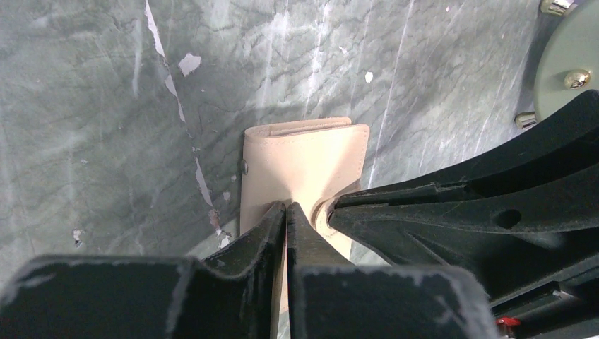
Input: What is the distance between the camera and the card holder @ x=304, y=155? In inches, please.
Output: 5.7 in.
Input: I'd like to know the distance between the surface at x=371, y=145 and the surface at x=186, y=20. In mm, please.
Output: 141 mm.
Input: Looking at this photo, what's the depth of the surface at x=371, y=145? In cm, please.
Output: 21.1 cm.
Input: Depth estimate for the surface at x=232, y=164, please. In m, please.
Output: 0.140 m.
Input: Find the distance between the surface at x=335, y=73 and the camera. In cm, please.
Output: 16.6 cm.
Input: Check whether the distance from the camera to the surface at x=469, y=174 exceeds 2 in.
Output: Yes.
